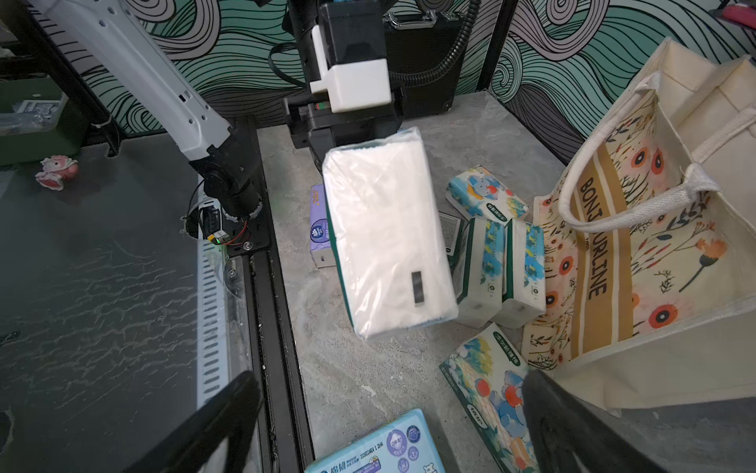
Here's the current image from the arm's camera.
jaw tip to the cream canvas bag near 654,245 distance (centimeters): 33.7
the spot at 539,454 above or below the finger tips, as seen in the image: below
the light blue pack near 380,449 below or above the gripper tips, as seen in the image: below
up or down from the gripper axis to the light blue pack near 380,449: down
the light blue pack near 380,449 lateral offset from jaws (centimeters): 0.7 to the left
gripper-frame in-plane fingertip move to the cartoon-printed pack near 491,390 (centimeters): 13.0 to the right, 22.0 down
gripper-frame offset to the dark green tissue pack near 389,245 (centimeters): 0.1 to the right, 2.3 up, 5.4 forward
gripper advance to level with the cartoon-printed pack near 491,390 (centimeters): 15.2
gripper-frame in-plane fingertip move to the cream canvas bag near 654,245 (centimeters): 27.9 to the right, 4.6 down
